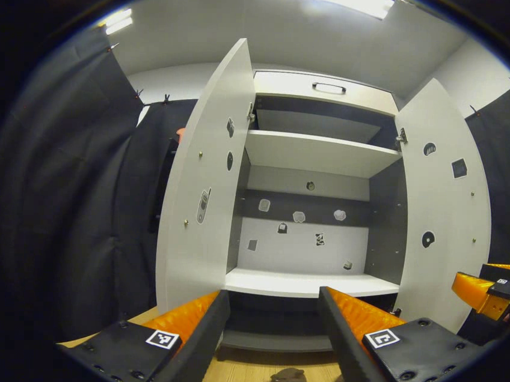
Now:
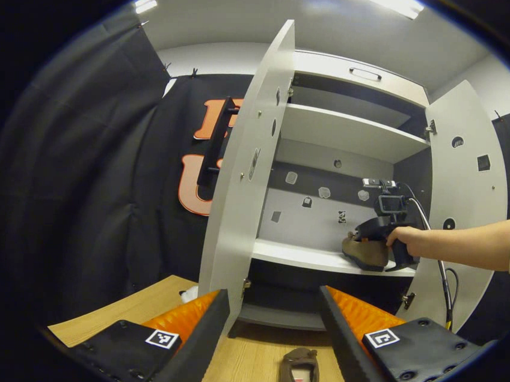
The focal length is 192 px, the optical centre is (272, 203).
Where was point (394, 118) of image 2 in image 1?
[364, 131]
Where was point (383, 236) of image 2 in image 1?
moved
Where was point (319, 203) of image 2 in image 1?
[295, 228]
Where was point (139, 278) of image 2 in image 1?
[130, 308]
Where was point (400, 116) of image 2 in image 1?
[369, 129]
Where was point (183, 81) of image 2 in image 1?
[156, 108]
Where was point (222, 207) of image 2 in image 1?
[168, 256]
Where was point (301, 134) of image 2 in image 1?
[270, 160]
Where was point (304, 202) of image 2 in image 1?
[279, 228]
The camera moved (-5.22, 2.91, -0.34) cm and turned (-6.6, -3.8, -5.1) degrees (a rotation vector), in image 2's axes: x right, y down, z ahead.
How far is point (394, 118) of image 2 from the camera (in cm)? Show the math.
Same point in image 1: (364, 131)
Lens distortion: too large to triangulate
Estimated depth: about 55.3 cm
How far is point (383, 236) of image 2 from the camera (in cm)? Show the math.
Same point in image 1: it moved, so can't triangulate
Estimated depth: about 38.6 cm
